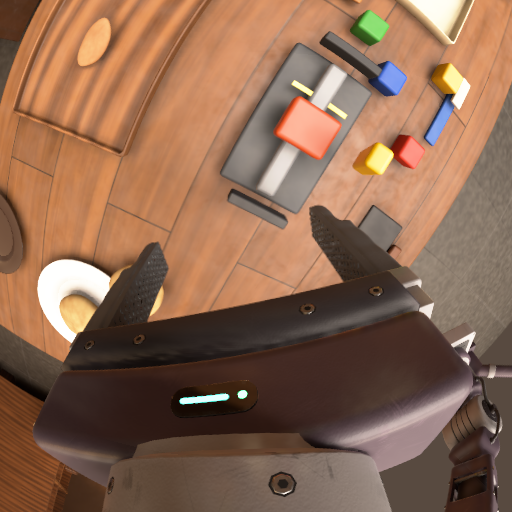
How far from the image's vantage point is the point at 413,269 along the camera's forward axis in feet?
4.819

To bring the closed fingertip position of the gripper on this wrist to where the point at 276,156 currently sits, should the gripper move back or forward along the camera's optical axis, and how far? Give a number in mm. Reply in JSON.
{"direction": "forward", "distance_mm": 154}

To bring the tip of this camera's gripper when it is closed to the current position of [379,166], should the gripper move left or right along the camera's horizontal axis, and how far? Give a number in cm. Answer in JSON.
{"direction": "right", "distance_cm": 12.8}

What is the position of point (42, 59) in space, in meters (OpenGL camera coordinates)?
(-0.377, 0.347, -0.249)

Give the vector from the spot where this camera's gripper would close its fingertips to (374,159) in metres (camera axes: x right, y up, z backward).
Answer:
(0.124, 0.076, -0.026)

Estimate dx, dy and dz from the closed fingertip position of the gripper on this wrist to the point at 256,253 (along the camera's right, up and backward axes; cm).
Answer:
(1.6, -0.8, -27.9)

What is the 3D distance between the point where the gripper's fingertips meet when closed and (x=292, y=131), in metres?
0.184

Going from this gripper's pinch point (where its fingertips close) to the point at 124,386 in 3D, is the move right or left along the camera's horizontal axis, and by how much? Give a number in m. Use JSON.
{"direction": "left", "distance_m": 0.018}

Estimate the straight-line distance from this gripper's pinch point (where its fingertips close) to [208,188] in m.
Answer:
0.246

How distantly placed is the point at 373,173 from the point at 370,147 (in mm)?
26

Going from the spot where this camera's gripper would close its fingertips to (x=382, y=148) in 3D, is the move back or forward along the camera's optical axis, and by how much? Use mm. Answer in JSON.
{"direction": "forward", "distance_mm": 21}

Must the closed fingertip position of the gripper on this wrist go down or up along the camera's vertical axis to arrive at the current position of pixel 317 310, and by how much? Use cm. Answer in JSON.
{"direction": "down", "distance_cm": 2.7}

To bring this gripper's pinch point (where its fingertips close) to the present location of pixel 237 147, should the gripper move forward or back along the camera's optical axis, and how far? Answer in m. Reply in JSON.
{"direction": "forward", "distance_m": 0.166}

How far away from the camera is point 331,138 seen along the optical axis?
0.969ft

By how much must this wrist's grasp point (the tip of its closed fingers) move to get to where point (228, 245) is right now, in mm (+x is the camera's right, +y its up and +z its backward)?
(-33, 6, -268)

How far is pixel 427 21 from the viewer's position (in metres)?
0.248

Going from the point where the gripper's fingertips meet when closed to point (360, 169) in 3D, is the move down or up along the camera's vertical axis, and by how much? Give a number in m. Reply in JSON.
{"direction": "up", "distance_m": 0.085}

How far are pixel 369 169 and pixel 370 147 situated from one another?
2.4cm

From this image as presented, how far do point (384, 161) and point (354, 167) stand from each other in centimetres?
8.2

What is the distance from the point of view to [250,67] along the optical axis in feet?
1.041
